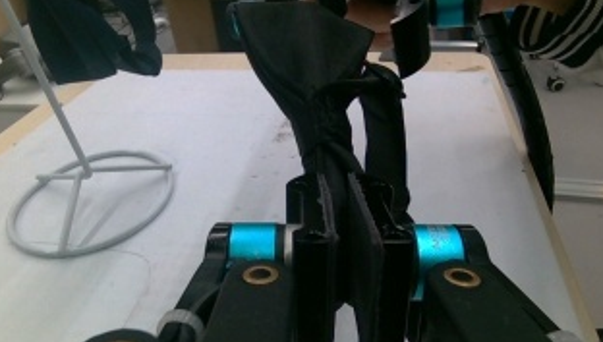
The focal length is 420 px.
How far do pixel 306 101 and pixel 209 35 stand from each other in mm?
2237

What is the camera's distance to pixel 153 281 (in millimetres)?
279

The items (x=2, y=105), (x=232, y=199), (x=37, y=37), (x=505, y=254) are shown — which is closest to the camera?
(x=37, y=37)

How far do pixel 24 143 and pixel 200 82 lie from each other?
0.209 m

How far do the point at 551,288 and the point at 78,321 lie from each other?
0.295 metres

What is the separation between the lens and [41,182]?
14.81 inches

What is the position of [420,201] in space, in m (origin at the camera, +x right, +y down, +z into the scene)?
(0.092, 0.024, 0.328)

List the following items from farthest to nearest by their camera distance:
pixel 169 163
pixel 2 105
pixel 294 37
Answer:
pixel 2 105, pixel 169 163, pixel 294 37

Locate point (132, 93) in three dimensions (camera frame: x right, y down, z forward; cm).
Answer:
(-21.2, -9.7, 52.5)

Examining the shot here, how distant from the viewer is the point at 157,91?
523mm

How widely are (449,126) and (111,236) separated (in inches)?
12.56

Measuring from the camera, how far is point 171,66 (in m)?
0.589

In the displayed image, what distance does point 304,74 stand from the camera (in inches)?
4.50

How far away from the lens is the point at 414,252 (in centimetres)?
8.4

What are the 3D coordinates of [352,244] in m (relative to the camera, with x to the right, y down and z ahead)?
(0.011, 0.016, 0.093)

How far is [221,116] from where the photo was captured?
0.459m

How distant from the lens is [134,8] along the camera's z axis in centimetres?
24.9

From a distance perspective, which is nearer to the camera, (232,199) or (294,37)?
(294,37)

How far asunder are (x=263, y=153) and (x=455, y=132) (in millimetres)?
183

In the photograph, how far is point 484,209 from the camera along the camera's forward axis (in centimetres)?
31.5

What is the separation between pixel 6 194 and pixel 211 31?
6.427ft

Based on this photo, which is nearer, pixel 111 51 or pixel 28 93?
pixel 111 51

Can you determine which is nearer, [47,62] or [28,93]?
[47,62]
